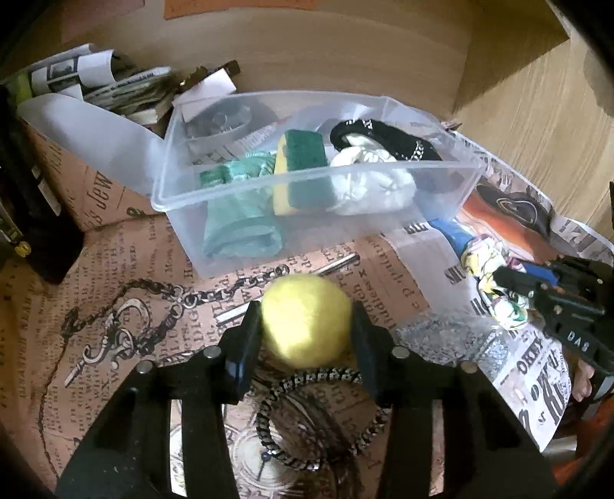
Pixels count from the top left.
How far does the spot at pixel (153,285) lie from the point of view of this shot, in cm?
13.8 centimeters
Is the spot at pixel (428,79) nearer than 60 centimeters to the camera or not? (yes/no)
yes
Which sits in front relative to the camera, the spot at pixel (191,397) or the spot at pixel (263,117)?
the spot at pixel (191,397)
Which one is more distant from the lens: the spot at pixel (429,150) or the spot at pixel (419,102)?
the spot at pixel (419,102)
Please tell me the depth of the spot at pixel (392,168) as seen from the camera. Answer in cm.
12.6 centimeters
